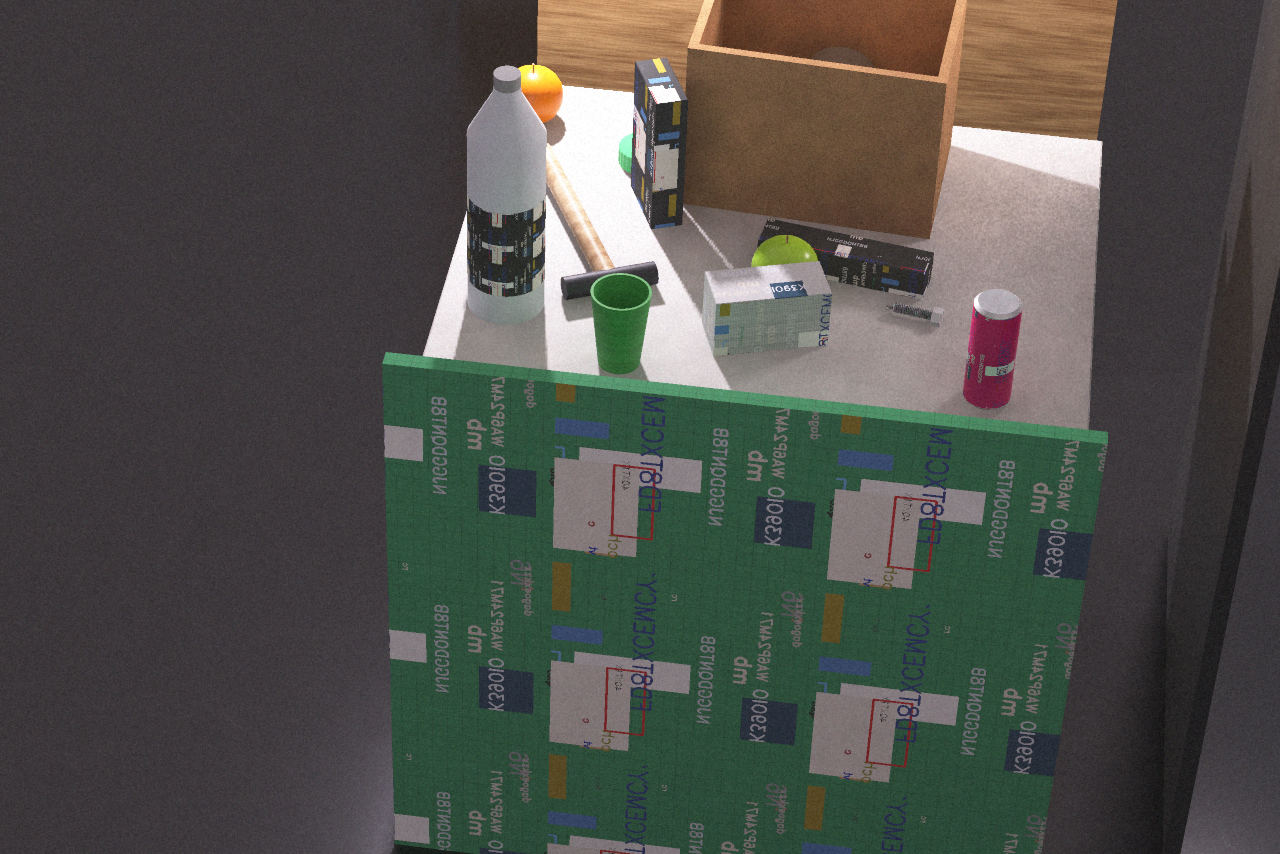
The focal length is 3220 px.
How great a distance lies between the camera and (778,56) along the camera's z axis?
3692 mm

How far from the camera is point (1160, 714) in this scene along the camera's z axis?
4.088 m

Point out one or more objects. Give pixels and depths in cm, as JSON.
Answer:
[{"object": "hammer", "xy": [586, 237], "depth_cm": 374.2}]

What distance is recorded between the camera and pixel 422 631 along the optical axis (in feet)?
11.958

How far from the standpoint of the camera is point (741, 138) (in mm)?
3764

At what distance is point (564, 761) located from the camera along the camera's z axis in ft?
12.294

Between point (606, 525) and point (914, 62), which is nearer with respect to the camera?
point (606, 525)

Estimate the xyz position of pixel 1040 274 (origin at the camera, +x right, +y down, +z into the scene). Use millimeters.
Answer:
(467, -178, 3755)

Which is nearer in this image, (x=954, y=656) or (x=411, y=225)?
(x=954, y=656)

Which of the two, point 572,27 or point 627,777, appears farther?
point 572,27

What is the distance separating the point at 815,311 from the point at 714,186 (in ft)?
0.930

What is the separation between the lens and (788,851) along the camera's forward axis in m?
3.792

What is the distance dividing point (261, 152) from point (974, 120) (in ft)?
3.966

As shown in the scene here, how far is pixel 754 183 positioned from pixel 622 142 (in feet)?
0.628

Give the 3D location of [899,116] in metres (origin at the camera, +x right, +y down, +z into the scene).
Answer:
(0.298, -0.357, 3.701)

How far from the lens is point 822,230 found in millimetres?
3743

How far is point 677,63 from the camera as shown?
4.356 metres

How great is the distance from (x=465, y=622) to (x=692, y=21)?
3.473ft
